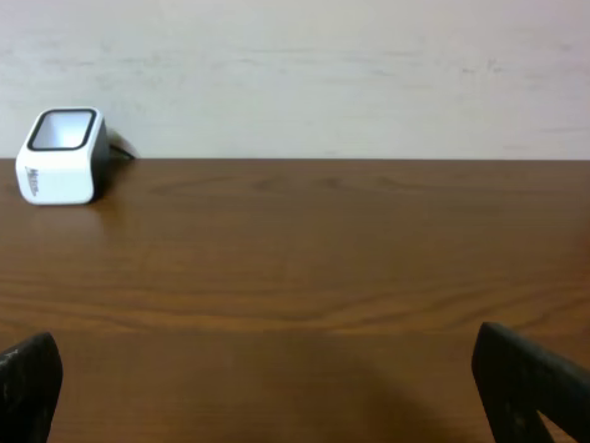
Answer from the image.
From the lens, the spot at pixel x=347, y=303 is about 34.7 cm away.
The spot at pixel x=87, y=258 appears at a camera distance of 38.5 cm.
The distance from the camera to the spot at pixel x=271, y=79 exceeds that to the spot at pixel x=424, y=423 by 29.3 cm.
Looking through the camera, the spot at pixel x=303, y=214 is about 47.3 cm away.
